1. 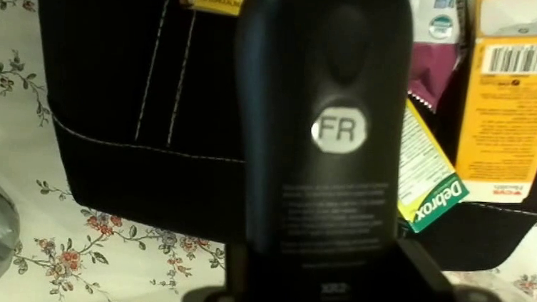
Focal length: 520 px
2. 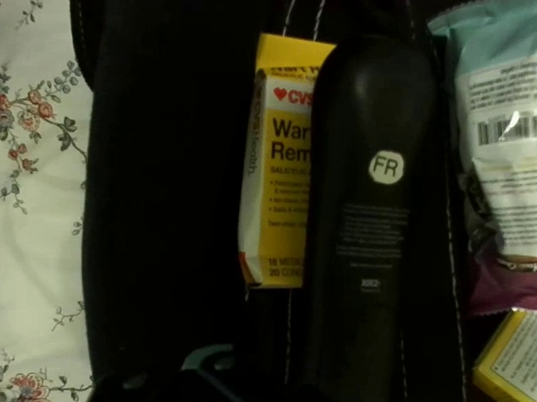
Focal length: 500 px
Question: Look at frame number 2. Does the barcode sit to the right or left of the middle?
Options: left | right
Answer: right

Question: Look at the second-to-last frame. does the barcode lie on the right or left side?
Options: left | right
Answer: right

